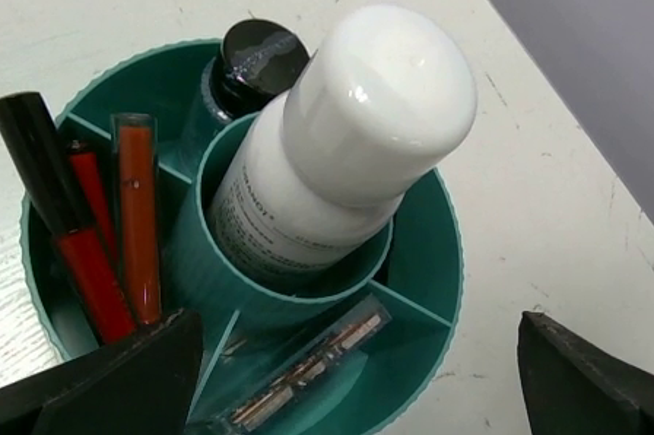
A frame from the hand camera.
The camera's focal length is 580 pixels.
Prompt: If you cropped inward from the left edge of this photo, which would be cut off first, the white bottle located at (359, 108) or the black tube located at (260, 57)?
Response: the black tube

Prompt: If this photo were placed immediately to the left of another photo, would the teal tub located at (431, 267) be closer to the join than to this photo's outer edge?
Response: yes

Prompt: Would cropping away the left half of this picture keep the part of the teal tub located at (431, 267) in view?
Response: yes

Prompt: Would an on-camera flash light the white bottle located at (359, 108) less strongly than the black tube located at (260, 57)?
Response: no

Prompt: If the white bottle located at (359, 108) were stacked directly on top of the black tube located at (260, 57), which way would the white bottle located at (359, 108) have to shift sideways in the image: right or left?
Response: left

